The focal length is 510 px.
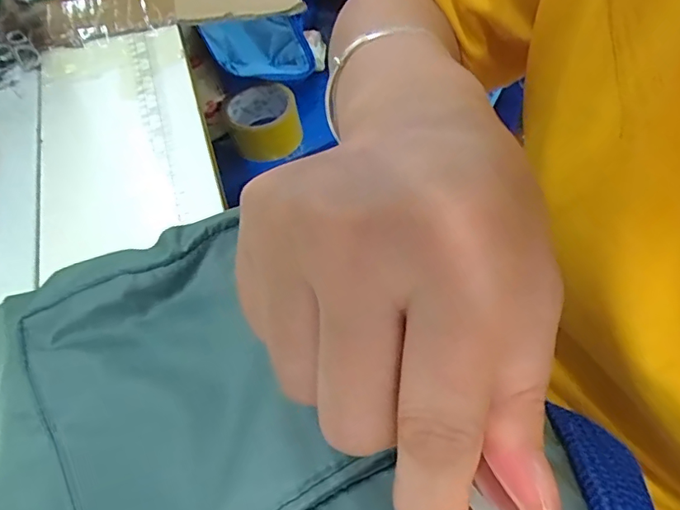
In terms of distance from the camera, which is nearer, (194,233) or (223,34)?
(194,233)

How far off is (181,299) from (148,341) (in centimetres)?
2.6

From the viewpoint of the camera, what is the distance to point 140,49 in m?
0.443

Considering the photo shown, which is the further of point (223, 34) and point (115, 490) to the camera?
point (223, 34)

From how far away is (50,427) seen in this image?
21.8 centimetres

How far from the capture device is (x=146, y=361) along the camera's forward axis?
0.760 ft

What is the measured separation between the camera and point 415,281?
11.0cm

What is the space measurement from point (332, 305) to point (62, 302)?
17.7 centimetres

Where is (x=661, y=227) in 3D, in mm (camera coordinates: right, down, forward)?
(121, -10, 193)

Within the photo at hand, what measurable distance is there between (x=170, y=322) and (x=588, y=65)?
0.719 ft

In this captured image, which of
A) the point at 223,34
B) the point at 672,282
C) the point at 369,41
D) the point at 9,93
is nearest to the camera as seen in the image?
the point at 672,282

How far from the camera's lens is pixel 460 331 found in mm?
105

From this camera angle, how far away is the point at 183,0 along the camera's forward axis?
588 millimetres

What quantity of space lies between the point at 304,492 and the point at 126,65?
15.28 inches

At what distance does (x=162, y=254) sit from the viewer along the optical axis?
0.249 m

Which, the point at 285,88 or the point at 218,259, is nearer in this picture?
the point at 218,259

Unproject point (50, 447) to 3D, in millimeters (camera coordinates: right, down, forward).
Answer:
(-122, 81, 216)

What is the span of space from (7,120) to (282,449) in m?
0.362

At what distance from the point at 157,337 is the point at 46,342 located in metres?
0.047

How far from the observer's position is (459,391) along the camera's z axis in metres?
0.106

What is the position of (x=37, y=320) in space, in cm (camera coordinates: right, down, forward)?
(-13.9, 3.0, 23.6)

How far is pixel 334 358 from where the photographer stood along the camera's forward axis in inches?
4.65

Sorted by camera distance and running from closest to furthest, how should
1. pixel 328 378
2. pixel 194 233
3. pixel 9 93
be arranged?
pixel 328 378
pixel 194 233
pixel 9 93
